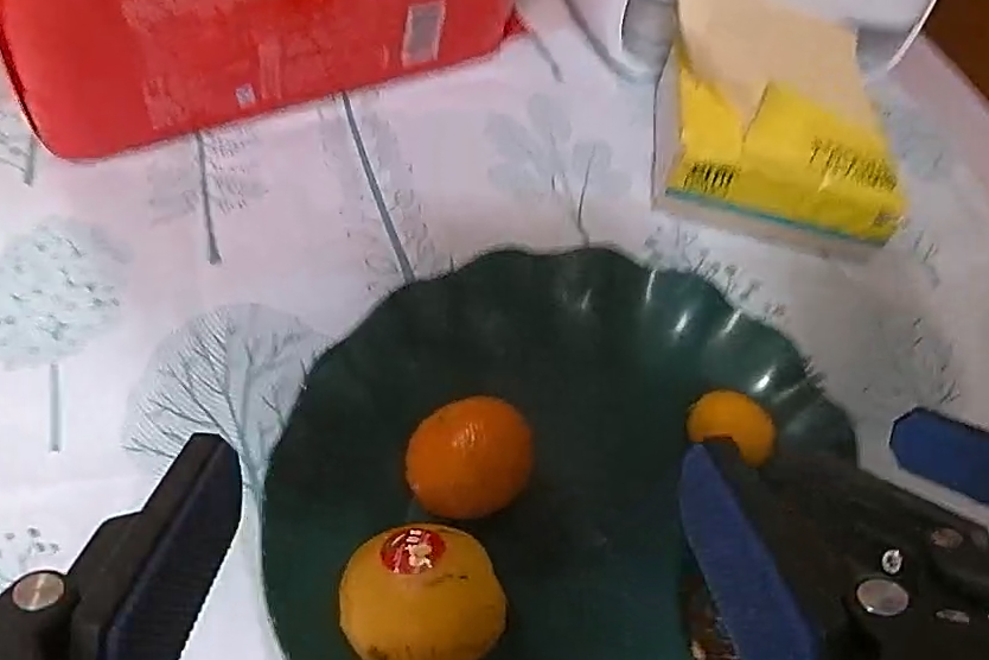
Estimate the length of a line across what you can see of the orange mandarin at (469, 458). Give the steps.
True size: about 4.5 cm
Edges: (404, 458), (534, 458)
Apparent size = 534 - 404 = 130 px
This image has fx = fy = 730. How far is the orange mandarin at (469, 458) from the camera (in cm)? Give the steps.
Depth = focal length * true size / apparent size = 730 * 4.5 / 130 = 25.3 cm
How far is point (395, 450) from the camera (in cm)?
27.3
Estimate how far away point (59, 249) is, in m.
0.321
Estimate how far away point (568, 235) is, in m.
0.358
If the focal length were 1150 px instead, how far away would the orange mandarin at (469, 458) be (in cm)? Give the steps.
Depth = focal length * true size / apparent size = 1150 * 4.5 / 130 = 39.8 cm
